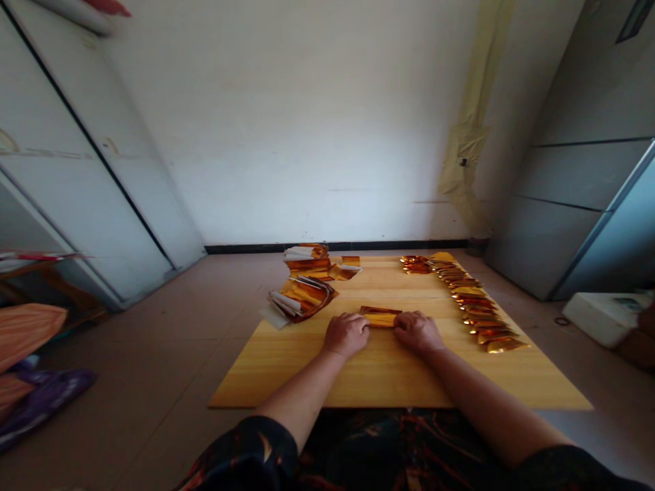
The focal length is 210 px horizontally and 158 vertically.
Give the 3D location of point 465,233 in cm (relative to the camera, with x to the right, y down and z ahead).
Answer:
(122.0, -14.0, 173.7)

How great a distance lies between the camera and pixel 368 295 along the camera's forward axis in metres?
0.605

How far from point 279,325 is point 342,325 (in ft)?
0.573

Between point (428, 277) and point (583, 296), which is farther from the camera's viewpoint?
point (583, 296)

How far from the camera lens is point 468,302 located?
52.2 cm

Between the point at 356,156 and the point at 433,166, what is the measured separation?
57.4 cm

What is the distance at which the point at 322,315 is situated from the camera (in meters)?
0.552

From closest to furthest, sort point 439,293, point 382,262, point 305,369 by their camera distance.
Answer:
point 305,369 < point 439,293 < point 382,262

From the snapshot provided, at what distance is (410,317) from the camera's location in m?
0.432

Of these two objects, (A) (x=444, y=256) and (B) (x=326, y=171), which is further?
(B) (x=326, y=171)

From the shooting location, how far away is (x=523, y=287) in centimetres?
121.4

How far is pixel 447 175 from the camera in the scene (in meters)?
1.460

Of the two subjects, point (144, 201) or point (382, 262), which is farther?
point (144, 201)

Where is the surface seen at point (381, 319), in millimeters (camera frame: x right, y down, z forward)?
(131, 235, 507)

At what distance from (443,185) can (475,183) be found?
250 mm

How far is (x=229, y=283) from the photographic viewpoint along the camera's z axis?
179.3 centimetres

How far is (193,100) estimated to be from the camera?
1.423 m

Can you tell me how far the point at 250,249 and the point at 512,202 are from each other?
2154 mm

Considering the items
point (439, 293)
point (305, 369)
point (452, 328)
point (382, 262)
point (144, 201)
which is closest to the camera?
point (305, 369)

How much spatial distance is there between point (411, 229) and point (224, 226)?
1.605 m

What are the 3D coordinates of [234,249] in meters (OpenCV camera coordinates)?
(-0.843, 0.050, 2.150)

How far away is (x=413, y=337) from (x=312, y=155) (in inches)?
65.87

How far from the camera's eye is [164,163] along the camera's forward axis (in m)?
1.687
